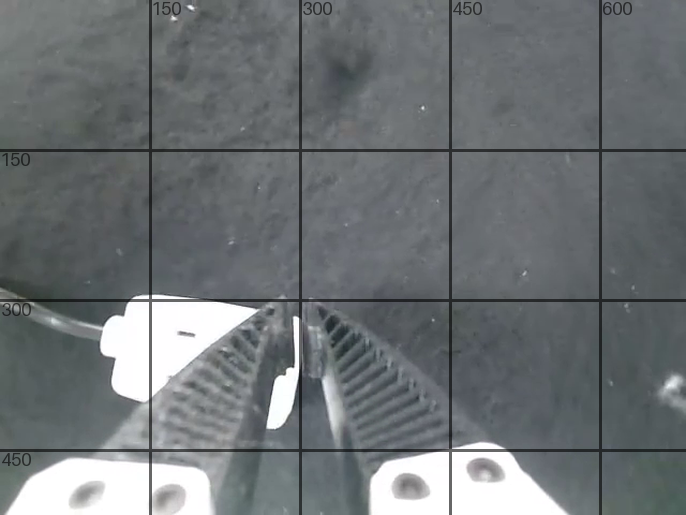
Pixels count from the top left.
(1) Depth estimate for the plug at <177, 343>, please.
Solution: From the lens, the plug at <177, 343> is about 13.4 centimeters away.
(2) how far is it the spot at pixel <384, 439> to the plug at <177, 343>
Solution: The distance of the spot at pixel <384, 439> from the plug at <177, 343> is about 7.2 centimeters.
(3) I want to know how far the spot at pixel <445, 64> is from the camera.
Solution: The camera sees the spot at pixel <445, 64> at a depth of 15.8 centimeters.
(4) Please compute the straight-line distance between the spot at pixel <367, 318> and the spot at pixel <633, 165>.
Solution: The spot at pixel <367, 318> and the spot at pixel <633, 165> are 9.7 centimeters apart.
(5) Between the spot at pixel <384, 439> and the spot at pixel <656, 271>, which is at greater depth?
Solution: Comparing the spot at pixel <384, 439> with the spot at pixel <656, 271>, the object at greater depth is the spot at pixel <656, 271>.
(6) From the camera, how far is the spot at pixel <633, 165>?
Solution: The spot at pixel <633, 165> sits 15.4 centimeters from the camera.
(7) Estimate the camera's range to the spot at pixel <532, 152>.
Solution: From the lens, the spot at pixel <532, 152> is about 15.5 centimeters away.
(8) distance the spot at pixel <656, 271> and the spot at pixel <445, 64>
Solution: distance from the spot at pixel <656, 271> to the spot at pixel <445, 64> is roughly 9.2 centimeters
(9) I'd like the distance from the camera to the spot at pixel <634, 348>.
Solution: From the viewpoint of this photo, the spot at pixel <634, 348> is 14.8 centimeters away.
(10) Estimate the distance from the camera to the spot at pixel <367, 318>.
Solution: Along the camera's viewing axis, the spot at pixel <367, 318> is 15.0 centimeters out.
